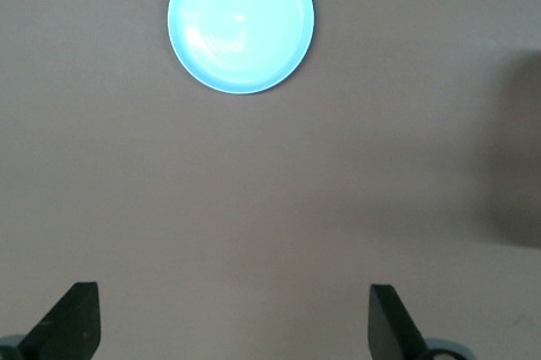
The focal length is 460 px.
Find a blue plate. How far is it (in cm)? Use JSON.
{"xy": [241, 7], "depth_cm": 58.6}
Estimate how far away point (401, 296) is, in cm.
62.4
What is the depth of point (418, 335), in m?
0.120
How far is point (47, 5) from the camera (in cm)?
60.6
